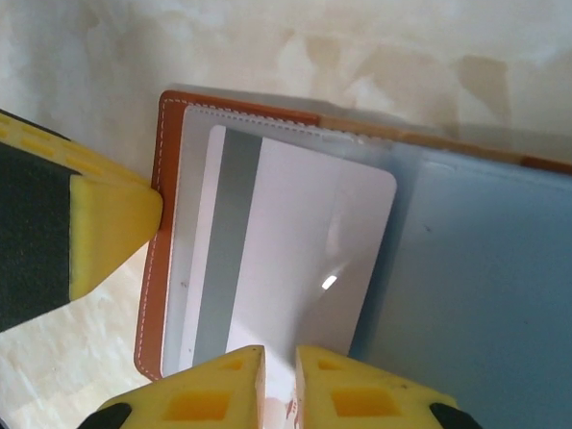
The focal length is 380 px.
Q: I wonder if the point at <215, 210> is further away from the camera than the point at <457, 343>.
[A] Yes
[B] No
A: [A] Yes
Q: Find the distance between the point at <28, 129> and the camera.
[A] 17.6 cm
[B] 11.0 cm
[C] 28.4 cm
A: [B] 11.0 cm
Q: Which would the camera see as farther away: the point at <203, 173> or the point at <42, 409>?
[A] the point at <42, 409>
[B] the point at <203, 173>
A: [A] the point at <42, 409>
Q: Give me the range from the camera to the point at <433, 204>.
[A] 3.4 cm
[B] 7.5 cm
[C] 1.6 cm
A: [B] 7.5 cm
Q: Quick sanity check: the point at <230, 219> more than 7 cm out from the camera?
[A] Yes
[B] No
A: [A] Yes
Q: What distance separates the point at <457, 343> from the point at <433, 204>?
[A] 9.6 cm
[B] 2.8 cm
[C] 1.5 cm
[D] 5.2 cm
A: [B] 2.8 cm
